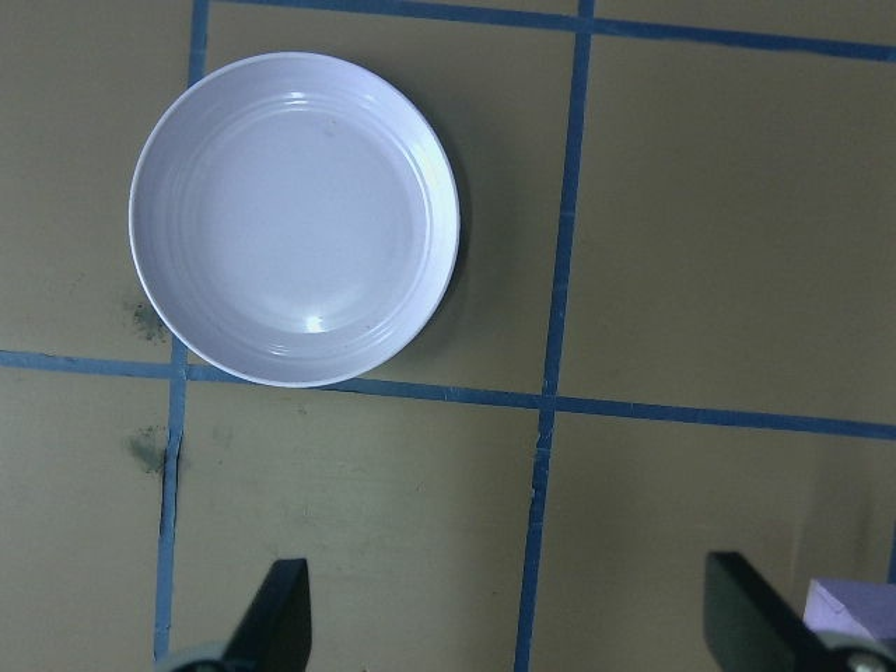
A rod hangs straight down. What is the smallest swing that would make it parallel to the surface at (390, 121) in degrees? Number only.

54

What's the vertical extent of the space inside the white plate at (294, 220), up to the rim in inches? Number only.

0.8

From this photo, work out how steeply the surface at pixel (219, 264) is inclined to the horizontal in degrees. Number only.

7

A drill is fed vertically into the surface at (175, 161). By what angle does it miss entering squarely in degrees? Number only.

34

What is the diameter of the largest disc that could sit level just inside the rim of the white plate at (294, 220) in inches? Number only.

7.4

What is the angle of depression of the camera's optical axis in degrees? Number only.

86

